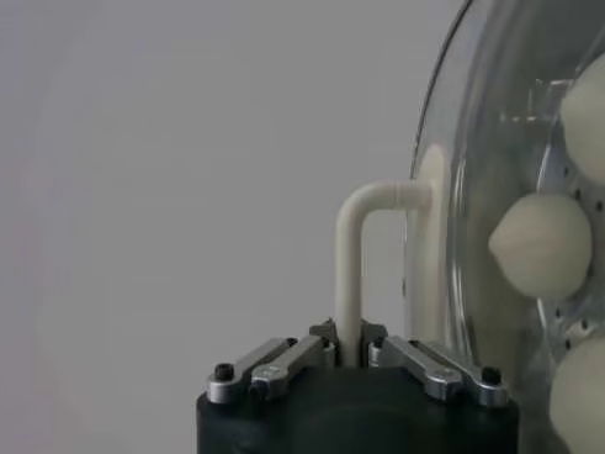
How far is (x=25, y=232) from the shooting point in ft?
1.72

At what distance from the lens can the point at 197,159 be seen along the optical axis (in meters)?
0.53

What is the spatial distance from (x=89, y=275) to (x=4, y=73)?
0.27 m

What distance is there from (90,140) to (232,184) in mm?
186

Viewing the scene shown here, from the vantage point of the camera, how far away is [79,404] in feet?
1.69

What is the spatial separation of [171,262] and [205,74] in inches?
9.67

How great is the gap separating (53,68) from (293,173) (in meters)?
0.33

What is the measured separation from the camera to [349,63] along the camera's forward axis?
1.764 feet

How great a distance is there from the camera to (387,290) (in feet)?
1.71

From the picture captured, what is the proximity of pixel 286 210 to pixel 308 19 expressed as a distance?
0.842 ft

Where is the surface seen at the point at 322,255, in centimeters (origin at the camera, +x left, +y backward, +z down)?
(-2.6, -52.5, 3.7)

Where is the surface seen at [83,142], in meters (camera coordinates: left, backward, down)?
(0.276, -0.532, -0.106)

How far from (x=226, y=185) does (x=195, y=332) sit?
0.622ft

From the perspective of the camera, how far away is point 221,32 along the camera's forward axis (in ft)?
1.79

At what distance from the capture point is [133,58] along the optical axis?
53.9cm

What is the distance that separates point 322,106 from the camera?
536 mm

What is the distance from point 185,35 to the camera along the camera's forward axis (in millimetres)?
543

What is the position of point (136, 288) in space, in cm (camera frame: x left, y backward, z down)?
(20.8, -52.2, 7.7)
